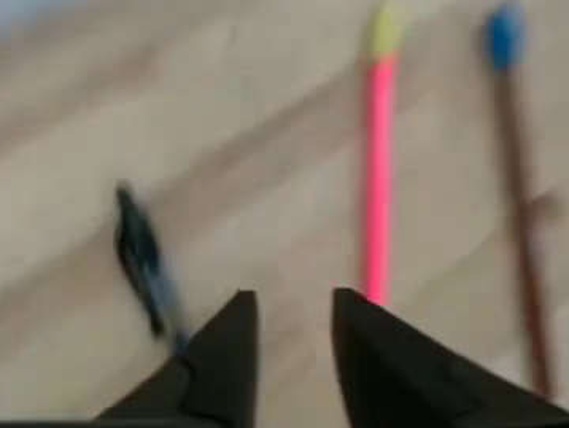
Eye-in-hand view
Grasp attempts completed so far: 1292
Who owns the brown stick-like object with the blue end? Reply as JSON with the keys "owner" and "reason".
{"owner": null, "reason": "I can't tell who owns it from the photo."}
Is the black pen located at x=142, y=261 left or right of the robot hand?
left
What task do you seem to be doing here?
I seem to be reaching to pick up one of the slim stick-like objects from the surface.
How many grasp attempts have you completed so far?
I have completed 1292 grasp attempts so far.
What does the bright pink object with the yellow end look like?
A pen or pencil
